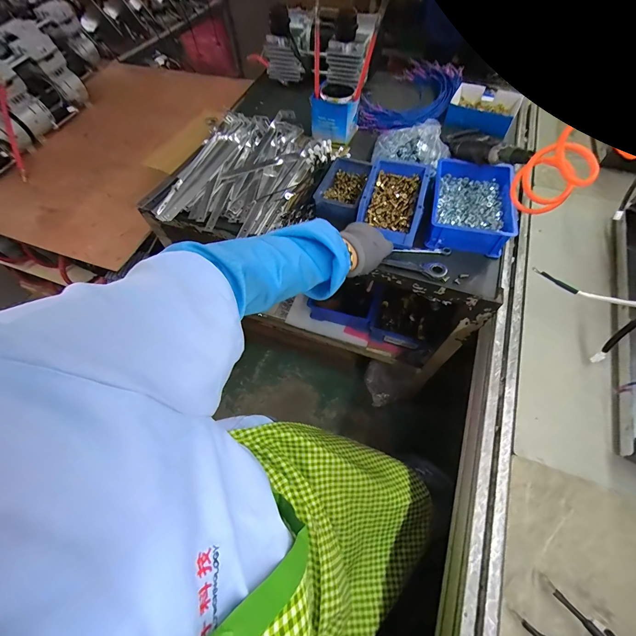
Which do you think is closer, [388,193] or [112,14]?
[388,193]

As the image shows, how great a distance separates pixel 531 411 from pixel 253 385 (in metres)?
0.996

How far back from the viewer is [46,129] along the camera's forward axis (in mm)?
1131

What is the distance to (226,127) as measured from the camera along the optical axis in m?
0.717

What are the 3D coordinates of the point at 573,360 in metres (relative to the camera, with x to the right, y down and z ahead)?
(0.416, 0.069, 0.494)

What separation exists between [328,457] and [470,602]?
0.239 metres

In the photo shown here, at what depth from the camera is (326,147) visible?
0.712 meters

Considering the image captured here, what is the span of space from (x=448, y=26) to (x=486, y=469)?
189.5 centimetres

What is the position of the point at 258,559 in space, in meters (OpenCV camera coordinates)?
(-0.039, 0.158, 0.198)

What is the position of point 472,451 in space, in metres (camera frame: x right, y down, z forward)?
(0.237, 0.204, 0.464)

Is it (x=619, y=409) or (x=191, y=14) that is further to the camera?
(x=191, y=14)

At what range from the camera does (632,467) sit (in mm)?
418

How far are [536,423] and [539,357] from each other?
11.5 centimetres

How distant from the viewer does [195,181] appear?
67.7 centimetres

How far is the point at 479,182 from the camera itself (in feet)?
2.103

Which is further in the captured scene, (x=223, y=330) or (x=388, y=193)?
(x=388, y=193)

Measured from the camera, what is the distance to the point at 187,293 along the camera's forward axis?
254 mm

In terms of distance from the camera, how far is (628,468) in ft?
1.372

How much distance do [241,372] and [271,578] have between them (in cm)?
119.2

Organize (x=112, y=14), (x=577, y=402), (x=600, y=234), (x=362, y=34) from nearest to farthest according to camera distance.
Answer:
(x=577, y=402), (x=600, y=234), (x=362, y=34), (x=112, y=14)

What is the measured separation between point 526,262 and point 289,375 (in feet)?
3.018

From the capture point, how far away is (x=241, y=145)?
708 mm

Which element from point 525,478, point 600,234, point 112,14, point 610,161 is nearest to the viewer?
point 525,478
